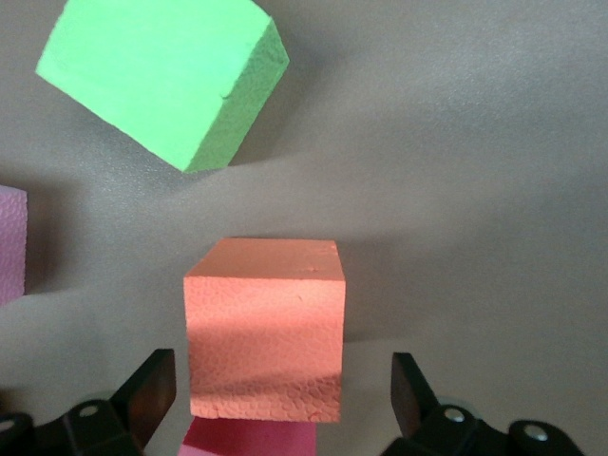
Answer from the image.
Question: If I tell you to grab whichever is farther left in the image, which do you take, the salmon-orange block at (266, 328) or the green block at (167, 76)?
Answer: the green block

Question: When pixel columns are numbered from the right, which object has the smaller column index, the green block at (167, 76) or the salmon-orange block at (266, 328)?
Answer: the salmon-orange block

